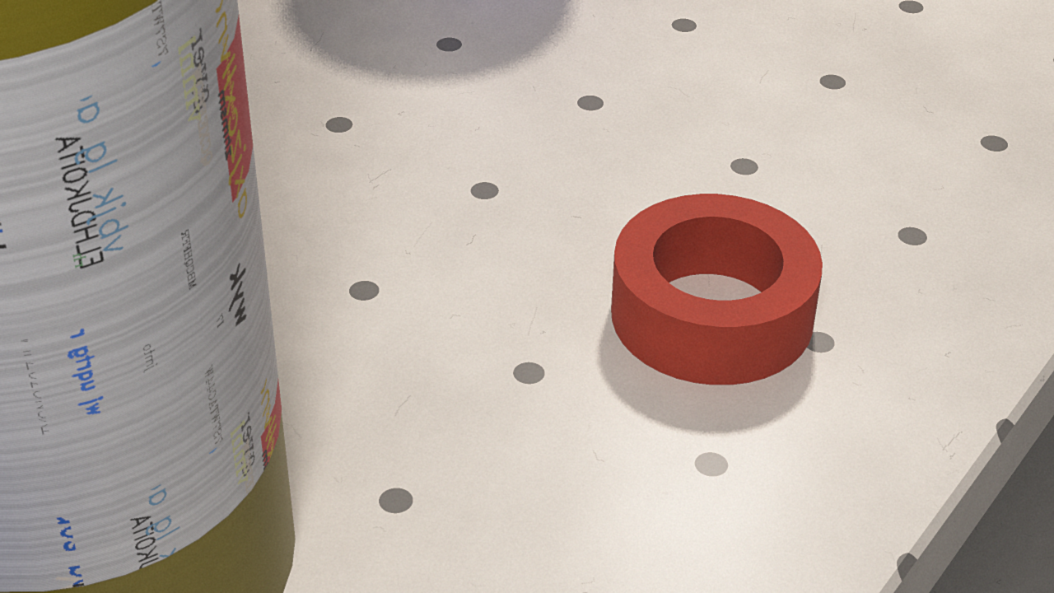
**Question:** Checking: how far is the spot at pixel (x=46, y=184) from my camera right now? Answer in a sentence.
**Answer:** That's 27.7 cm.

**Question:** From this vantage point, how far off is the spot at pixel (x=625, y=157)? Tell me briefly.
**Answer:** Close to 50.5 cm.

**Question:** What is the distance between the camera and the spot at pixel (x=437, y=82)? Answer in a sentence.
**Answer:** Its depth is about 53.1 cm.

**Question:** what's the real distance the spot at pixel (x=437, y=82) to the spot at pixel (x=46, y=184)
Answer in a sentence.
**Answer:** It comes to 26.2 cm.

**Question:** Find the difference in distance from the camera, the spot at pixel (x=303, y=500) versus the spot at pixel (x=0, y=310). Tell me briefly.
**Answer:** 11.6 cm farther.

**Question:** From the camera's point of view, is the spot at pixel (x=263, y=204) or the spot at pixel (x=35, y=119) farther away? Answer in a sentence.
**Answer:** The spot at pixel (x=263, y=204) is further away.

